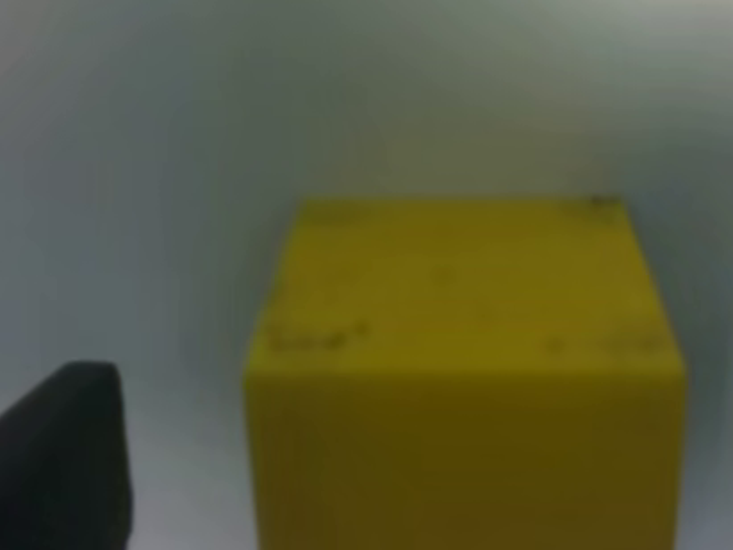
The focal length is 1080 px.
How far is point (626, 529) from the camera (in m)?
0.109
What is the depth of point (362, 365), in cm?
10.5
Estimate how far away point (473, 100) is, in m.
0.126
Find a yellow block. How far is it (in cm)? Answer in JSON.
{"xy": [466, 377], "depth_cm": 10.4}
